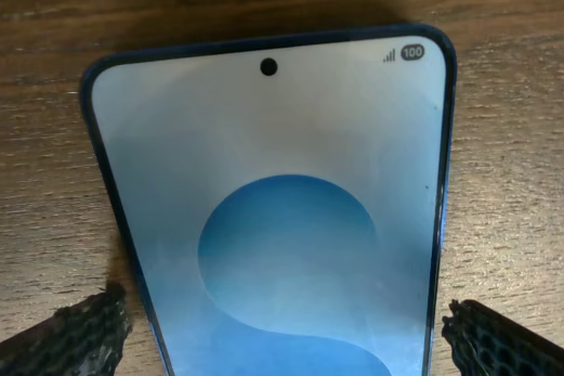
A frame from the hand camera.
Which side of the fingers is the phone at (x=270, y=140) on, and how far over? (Unit: centimetres)
Answer: 0.4 centimeters left
What's the vertical misalignment between the gripper heading and the phone, seen in the wrist cam?
1. 4.9 centimeters down
2. 4.9 centimeters up
Answer: 2
depth of the phone
1. 3.5 centimeters
2. 7.3 centimeters
Answer: 2
